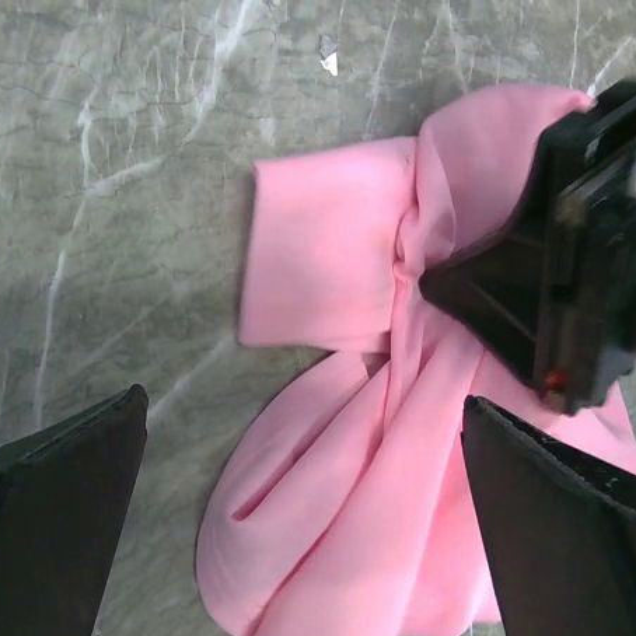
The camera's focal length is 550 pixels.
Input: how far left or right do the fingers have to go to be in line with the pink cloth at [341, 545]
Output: 12 mm to the right
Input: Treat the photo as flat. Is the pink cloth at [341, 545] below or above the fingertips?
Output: below
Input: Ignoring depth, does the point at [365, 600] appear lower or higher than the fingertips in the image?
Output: lower
